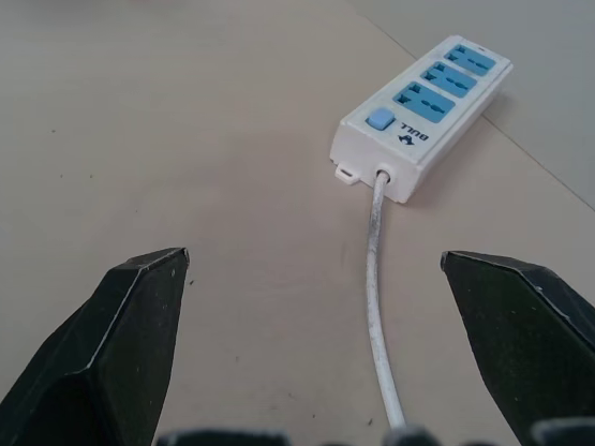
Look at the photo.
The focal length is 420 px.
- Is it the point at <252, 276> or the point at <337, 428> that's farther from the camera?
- The point at <252, 276>
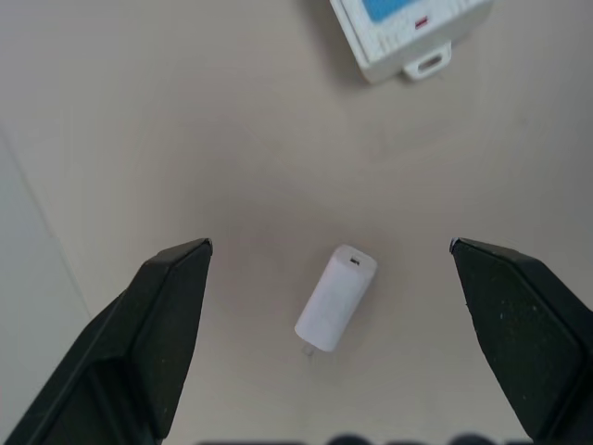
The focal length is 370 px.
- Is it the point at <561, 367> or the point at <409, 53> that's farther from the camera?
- The point at <409, 53>
